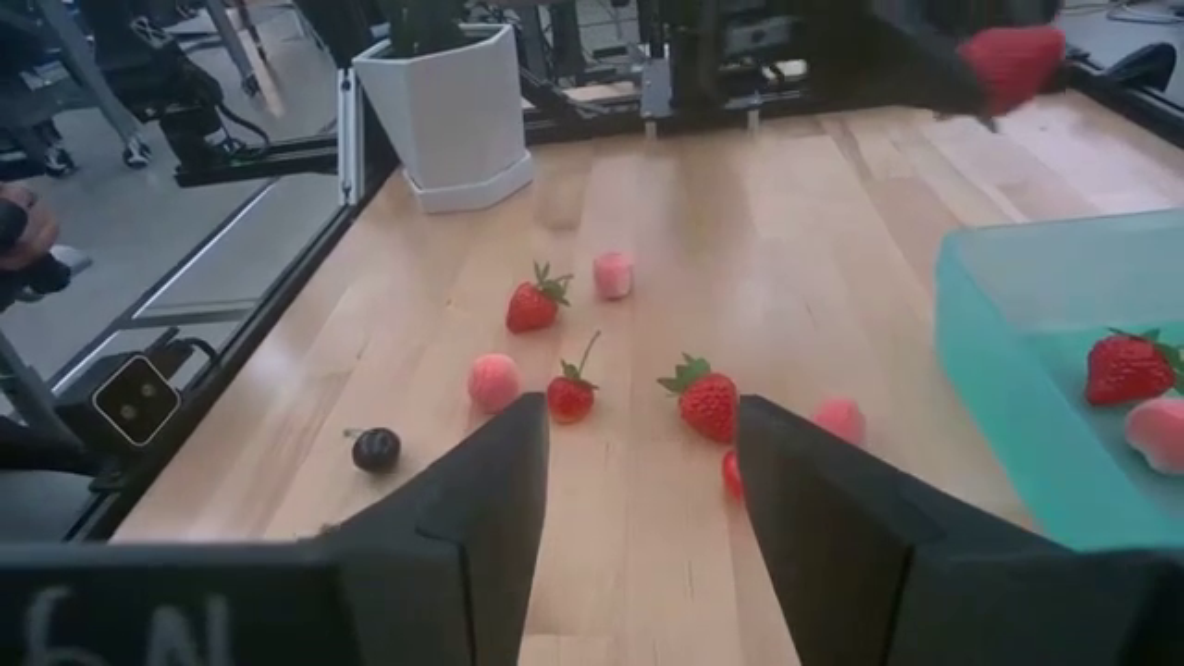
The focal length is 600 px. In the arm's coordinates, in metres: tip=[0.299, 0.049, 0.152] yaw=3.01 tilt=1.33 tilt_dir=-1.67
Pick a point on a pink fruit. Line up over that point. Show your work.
Pink fruit: pixel (1157, 417)
Where the gripper would land: below the image
Gap right in the image ≈ 0.218 m
Gap up in the image ≈ 0.113 m
Image right, in the arm's axes = (cos(yaw), sin(yaw)) = (cos(3.01), sin(3.01)) = (-0.991, 0.131)
Image up, in the arm's axes = (-sin(yaw), cos(yaw)) = (-0.131, -0.991)
Move = gap right * image right + gap up * image up = 0.218 * (-0.991, 0.131) + 0.113 * (-0.131, -0.991) = (-0.231, -0.083) m
Goal = tip + move = (0.299, 0.049) + (-0.231, -0.083) = (0.068, -0.034) m
Distance to move = sqrt((-0.231)^2 + (-0.083)^2) = 0.245 m
Lined up before moving (within 0.02 m)? 0.245 >= 0.02, so no
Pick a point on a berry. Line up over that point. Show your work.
Berry: pixel (705, 389)
Where the gripper would land: below the image
Gap right in the image ≈ 0.029 m
Gap up in the image ≈ 0.158 m
Image right, in the arm's axes = (cos(yaw), sin(yaw)) = (cos(3.01), sin(3.01)) = (-0.991, 0.131)
Image up, in the arm's axes = (-sin(yaw), cos(yaw)) = (-0.131, -0.991)
Move = gap right * image right + gap up * image up = 0.029 * (-0.991, 0.131) + 0.158 * (-0.131, -0.991) = (-0.049, -0.153) m
Goal = tip + move = (0.299, 0.049) + (-0.049, -0.153) = (0.250, -0.104) m
Distance to move = sqrt((-0.049)^2 + (-0.153)^2) = 0.161 m
Lined up before moving (within 0.02 m)? 0.161 >= 0.02, so no
